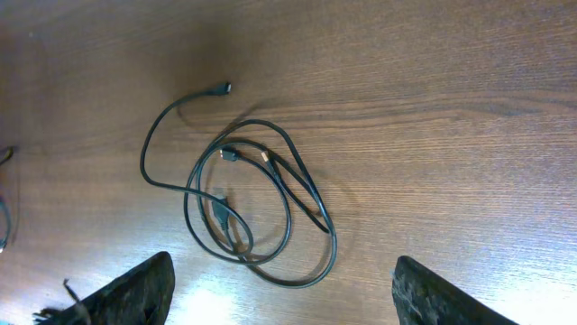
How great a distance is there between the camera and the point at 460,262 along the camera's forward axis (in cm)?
29.3

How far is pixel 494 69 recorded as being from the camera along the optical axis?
27.6 centimetres

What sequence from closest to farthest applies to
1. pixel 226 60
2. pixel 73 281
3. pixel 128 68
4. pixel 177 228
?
pixel 226 60
pixel 177 228
pixel 128 68
pixel 73 281

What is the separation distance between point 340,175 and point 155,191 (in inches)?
11.88

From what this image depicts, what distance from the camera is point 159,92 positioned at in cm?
45.8

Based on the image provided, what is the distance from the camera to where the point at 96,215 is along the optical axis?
21.03 inches

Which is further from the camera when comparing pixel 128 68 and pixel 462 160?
pixel 128 68

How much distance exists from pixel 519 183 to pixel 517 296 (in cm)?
10.7

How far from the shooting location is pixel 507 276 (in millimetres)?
277

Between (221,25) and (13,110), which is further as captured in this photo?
(13,110)

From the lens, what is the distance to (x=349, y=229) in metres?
0.339

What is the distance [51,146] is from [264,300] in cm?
53.2

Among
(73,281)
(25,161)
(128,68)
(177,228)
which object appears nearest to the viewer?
(177,228)

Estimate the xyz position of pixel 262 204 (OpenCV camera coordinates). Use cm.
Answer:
(-3.0, 5.6, 38.6)

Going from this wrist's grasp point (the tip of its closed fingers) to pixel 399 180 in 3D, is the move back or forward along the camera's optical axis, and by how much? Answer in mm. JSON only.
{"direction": "forward", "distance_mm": 220}

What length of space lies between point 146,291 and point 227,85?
13.96 inches

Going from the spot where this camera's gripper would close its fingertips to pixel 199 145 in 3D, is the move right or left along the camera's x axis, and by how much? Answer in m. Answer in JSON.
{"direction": "left", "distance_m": 0.126}

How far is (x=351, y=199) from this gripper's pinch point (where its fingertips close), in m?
0.254

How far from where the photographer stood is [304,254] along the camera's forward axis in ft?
1.194

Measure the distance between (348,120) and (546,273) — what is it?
0.768 ft

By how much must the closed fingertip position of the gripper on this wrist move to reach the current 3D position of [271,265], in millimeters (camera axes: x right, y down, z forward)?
(-18, 101, 289)

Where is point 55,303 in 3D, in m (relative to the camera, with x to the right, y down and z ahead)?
(-0.478, 0.294, 0.602)

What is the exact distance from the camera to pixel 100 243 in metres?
0.532

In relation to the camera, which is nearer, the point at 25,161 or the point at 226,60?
the point at 226,60

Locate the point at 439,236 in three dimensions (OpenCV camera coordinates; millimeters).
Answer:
(158, 77, 300)

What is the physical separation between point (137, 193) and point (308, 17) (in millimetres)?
381

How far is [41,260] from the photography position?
617 mm
